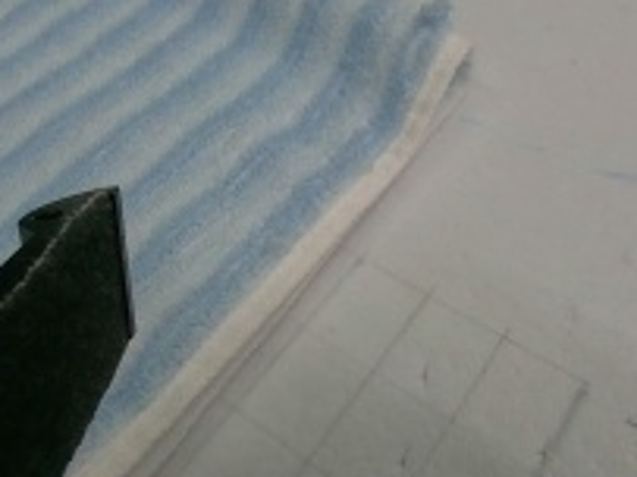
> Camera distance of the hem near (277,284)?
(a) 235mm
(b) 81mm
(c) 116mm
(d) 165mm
(d)
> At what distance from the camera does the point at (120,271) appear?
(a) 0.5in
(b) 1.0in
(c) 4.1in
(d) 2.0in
(c)
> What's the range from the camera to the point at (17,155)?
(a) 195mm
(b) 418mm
(a)
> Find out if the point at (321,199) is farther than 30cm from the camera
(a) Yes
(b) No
(b)
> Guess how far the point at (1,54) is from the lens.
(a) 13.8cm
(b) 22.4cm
(b)
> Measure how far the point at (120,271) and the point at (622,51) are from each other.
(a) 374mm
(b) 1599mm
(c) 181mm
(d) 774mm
(c)
